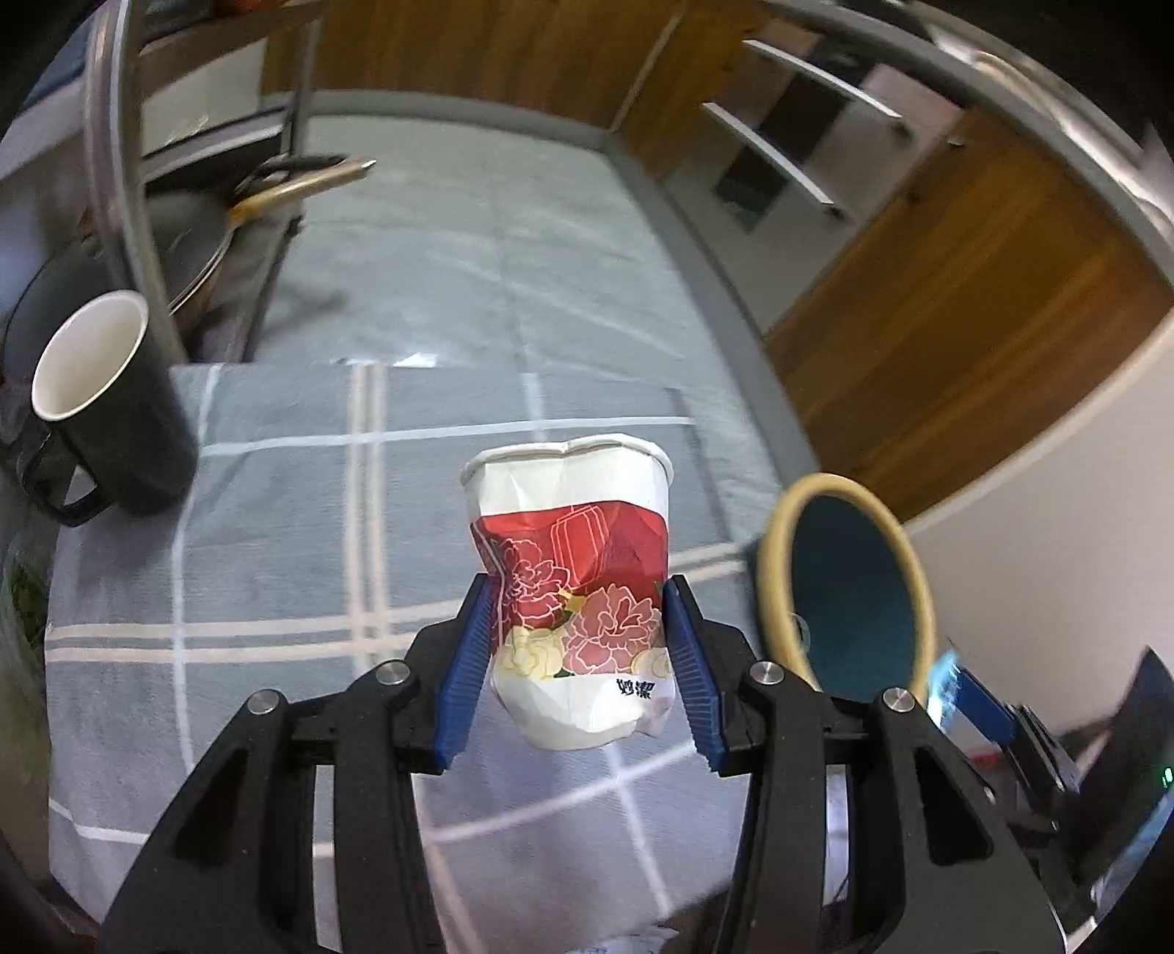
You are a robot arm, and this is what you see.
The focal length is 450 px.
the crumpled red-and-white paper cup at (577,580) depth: 10.4 cm.
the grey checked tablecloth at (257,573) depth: 20.6 cm.
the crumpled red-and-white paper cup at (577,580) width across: 4.3 cm.
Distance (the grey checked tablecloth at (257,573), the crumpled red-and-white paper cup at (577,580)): 21.2 cm.
